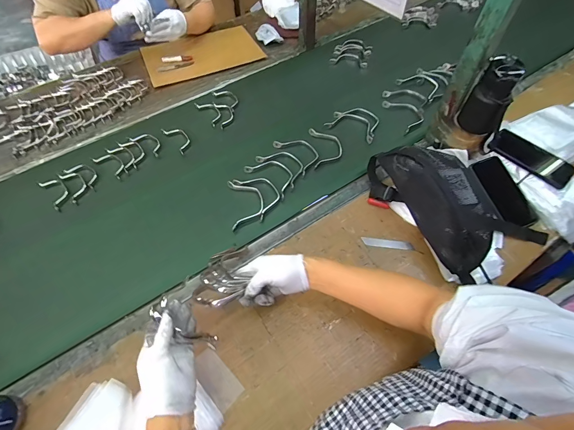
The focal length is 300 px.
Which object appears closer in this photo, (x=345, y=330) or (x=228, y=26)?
(x=345, y=330)

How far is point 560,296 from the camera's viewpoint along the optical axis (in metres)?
0.771

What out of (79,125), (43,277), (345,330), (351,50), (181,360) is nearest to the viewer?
(181,360)

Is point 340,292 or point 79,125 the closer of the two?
point 340,292

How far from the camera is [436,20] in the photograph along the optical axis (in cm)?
102.0

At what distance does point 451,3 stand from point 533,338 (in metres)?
1.277

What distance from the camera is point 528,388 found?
0.717 feet

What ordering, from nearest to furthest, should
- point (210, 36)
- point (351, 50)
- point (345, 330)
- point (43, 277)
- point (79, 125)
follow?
point (345, 330)
point (43, 277)
point (79, 125)
point (351, 50)
point (210, 36)

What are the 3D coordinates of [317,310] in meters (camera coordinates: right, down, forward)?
(0.056, 0.175, 0.554)

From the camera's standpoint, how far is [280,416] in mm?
477

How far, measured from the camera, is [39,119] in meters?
0.825

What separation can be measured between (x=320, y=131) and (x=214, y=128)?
27.8cm

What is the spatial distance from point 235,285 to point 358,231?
28.7 centimetres

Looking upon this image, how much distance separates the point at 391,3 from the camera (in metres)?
0.656

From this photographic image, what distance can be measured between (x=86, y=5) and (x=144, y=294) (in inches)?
34.35

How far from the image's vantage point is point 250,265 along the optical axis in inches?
20.42

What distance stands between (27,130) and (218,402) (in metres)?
0.847

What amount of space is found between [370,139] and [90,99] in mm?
790

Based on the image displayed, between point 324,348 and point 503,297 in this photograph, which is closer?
point 503,297

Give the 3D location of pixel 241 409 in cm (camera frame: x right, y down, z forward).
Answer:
(-7.2, 30.9, 48.3)

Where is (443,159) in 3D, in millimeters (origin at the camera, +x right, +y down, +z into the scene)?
(322, -115, 626)

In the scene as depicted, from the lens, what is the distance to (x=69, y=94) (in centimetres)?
89.1

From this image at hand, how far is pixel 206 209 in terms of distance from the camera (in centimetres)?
71.4
